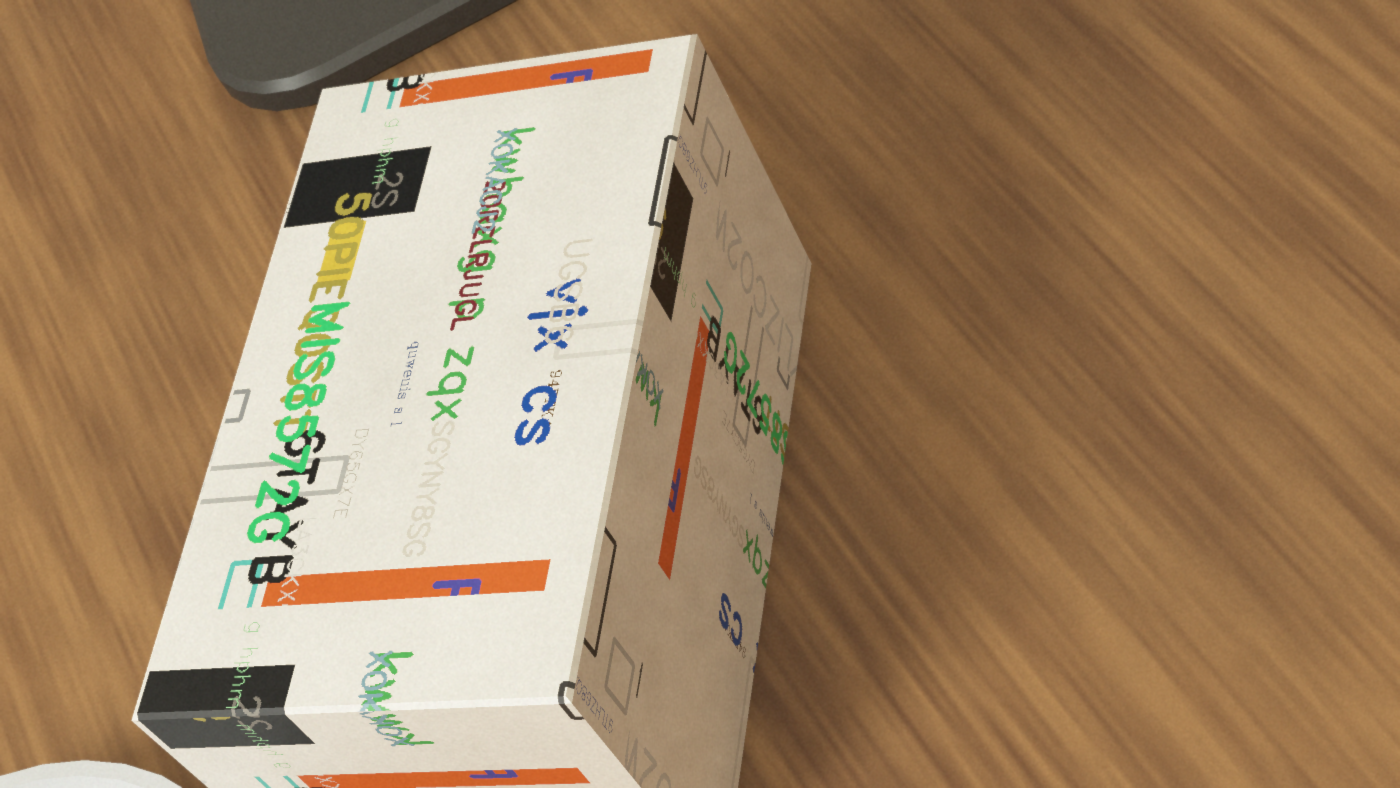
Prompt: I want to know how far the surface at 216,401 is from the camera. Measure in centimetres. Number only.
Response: 49.0

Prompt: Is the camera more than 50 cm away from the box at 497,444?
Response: no

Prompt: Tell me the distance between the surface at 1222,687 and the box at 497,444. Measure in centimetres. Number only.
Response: 12.2

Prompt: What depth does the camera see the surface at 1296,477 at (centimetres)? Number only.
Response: 39.0

